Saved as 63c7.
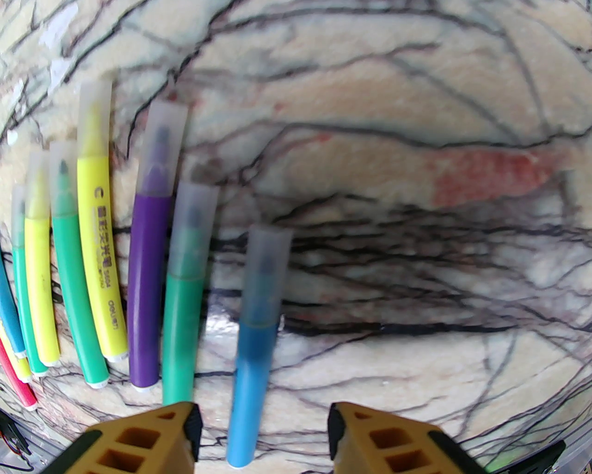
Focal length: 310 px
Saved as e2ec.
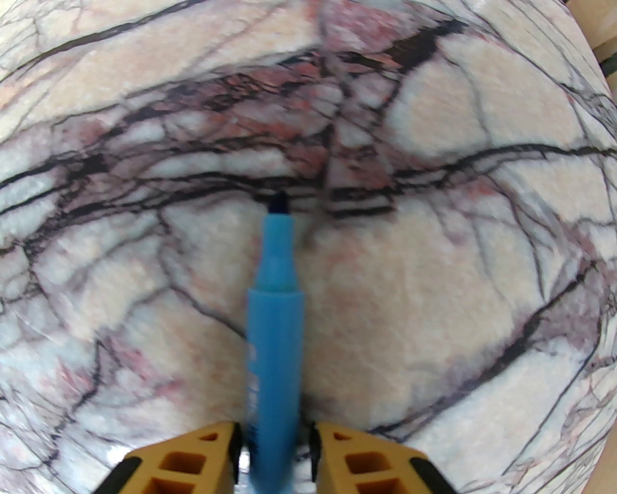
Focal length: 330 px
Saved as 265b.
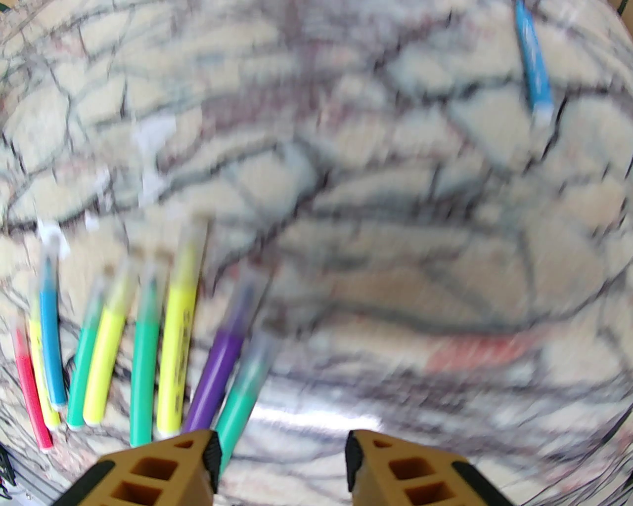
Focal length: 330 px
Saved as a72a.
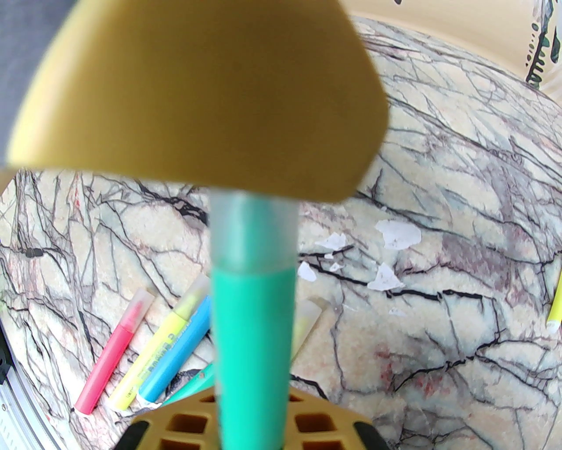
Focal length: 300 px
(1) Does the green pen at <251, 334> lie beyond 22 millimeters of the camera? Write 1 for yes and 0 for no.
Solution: 1
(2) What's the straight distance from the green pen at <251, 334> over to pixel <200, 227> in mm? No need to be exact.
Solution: 198
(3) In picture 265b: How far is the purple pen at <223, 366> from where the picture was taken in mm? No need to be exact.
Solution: 170
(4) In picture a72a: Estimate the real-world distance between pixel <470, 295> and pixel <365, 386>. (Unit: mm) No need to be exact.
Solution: 99
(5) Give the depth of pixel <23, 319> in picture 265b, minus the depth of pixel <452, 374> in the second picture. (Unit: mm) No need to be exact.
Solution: 121
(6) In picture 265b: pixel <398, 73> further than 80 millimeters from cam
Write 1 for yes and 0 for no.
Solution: 1
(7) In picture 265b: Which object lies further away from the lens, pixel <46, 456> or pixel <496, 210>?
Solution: pixel <46, 456>
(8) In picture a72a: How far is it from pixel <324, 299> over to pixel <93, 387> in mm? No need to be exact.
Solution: 194
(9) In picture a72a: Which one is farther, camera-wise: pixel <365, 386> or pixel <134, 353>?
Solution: pixel <134, 353>
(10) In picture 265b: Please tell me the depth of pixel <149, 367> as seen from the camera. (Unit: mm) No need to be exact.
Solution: 178
